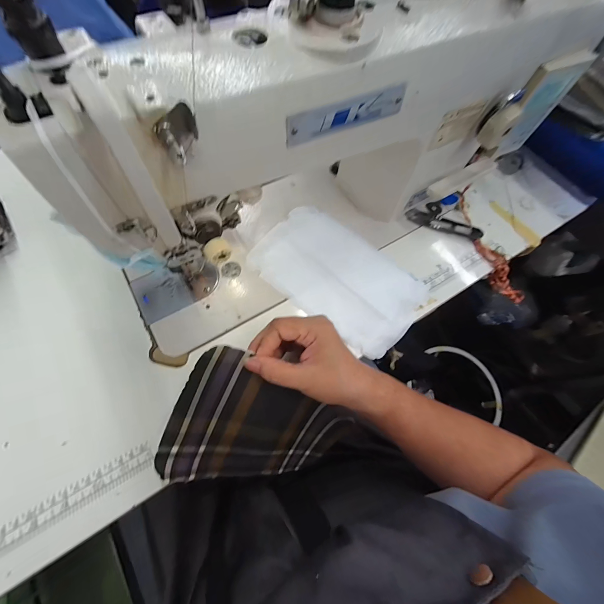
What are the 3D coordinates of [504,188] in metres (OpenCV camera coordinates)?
(0.320, -0.179, 0.432)

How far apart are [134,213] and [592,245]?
0.865 meters

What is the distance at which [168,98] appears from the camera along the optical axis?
14.8cm

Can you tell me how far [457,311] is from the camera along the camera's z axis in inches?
41.25

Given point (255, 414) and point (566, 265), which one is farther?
point (566, 265)

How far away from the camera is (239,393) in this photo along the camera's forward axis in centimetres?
26.8

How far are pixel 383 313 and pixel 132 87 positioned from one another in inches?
11.97

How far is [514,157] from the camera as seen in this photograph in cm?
46.7

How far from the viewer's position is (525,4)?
0.733 ft

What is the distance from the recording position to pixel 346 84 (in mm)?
187

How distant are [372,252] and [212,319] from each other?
0.226 m

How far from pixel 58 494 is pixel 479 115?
562 millimetres

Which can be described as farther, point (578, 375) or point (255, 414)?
point (578, 375)

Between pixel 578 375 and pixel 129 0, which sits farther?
pixel 129 0

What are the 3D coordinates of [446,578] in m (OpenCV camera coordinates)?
(0.087, 0.166, 0.164)

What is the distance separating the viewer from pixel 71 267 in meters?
0.344

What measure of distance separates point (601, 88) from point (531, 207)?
211 mm

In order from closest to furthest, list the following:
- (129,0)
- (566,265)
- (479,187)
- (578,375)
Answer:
(479,187) → (566,265) → (578,375) → (129,0)

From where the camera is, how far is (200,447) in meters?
0.260

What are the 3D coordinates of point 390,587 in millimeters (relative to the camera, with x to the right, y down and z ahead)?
(54, 172, 165)

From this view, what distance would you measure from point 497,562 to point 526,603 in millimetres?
18

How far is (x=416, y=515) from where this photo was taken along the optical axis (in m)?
0.214

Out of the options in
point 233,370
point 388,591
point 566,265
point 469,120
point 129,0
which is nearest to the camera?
point 388,591
